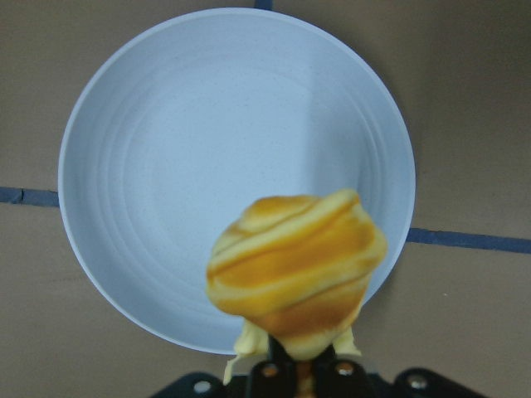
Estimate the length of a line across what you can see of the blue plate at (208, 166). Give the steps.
True span ~ 19.7 cm
Edges: (67, 237), (399, 111)
Span in the image = sqrt((399 - 67)**2 + (237 - 111)**2) = 355 px
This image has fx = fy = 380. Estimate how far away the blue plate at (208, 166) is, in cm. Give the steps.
Distance = focal length * true span / span in the image = 380 * 19.7 / 355 = 21.1 cm
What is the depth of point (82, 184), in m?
0.216
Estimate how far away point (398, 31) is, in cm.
22.4
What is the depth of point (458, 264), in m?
0.262
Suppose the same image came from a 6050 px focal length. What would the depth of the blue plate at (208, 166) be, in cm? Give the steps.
Distance = focal length * true span / span in the image = 6050 * 19.7 / 355 = 335.7 cm
